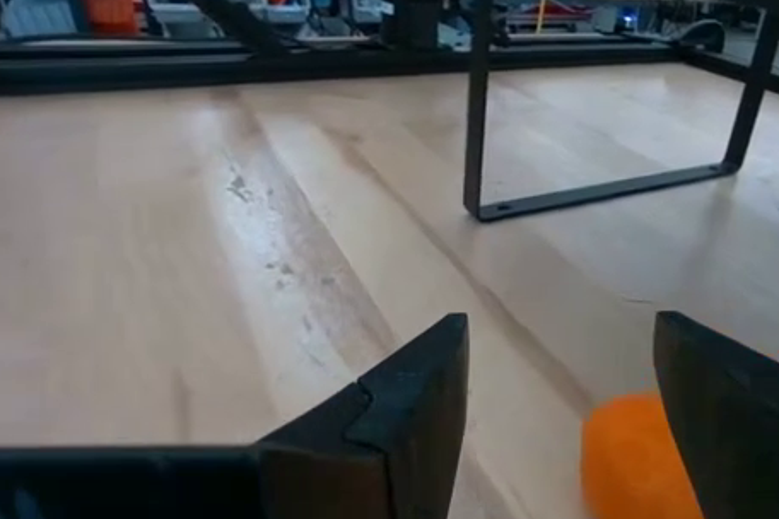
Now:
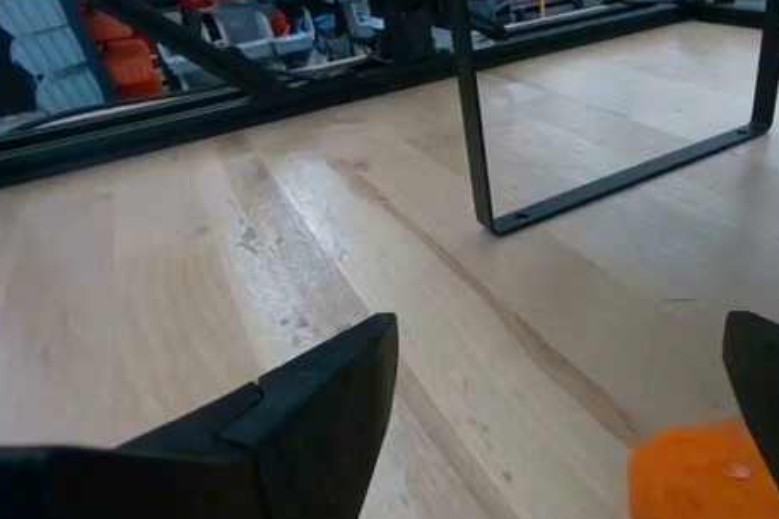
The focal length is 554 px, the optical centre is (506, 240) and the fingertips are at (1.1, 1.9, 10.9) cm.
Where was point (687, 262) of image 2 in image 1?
[650, 270]
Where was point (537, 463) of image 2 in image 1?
[498, 416]
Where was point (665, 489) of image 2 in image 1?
[617, 438]
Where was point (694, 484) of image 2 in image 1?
[642, 438]
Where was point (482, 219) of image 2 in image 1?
[469, 204]
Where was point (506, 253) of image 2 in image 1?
[487, 238]
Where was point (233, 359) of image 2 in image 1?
[217, 292]
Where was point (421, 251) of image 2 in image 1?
[406, 224]
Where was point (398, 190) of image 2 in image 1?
[389, 165]
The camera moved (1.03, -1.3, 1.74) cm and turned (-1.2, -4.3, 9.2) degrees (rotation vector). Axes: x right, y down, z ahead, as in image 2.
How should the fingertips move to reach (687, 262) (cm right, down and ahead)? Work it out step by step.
Match in image 1: (650, 270)
Lens distortion: small
Corrected for the turn = (650, 270) rotated by (1.2, 4.3, -9.2) degrees = (697, 232)
Parallax in y = 232 − 262 = -30 px
Pixels from centre = 232 − 240 = -8 px
Depth = (focal length × move down − pixels from centre × move ahead) / parallax = (554 × (-1.3) − (-8) × 1.74) / (-30) = (-720.2 − (-13.92)) / (-30) = -706.28 / (-30) = 23.5 cm
Right of the camera = (x − centre x) × depth / focal length = (687 − 506) × 23.5 / 554 = 7.7 cm
Down from the camera = (y − centre y) × depth / focal length = (262 − 240) × 23.5 / 554 = 0.9 cm
From the fingertips = (right, down, depth) − fingertips = (7.7, 0.9, 23.5) − (1.1, 1.9, 10.9) = (6.6, -1.0, 12.6) cm
If I closed now, would that point be between the fingertips? no
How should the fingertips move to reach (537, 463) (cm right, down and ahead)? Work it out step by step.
Match in image 1: (498, 416)
Lens distortion: small
Corrected for the turn = (498, 416) rotated by (1.2, 4.3, -9.2) degrees = (567, 400)
Parallax in y = 400 − 463 = -63 px
Pixels from centre = 400 − 240 = 160 px
Depth = (focal length × move down − pixels from centre × move ahead) / parallax = (554 × (-1.3) − 160 × 1.74) / (-63) = (-720.2 − 278.4) / (-63) = -998.6 / (-63) = 15.9 cm
Right of the camera = (x − centre x) × depth / focal length = (537 − 506) × 15.9 / 554 = 0.9 cm
Down from the camera = (y − centre y) × depth / focal length = (463 − 240) × 15.9 / 554 = 6.4 cm
From the fingertips = (right, down, depth) − fingertips = (0.9, 6.4, 15.9) − (1.1, 1.9, 10.9) = (-0.2, 4.5, 5.0) cm
If I closed now, would that point be between the fingertips? no
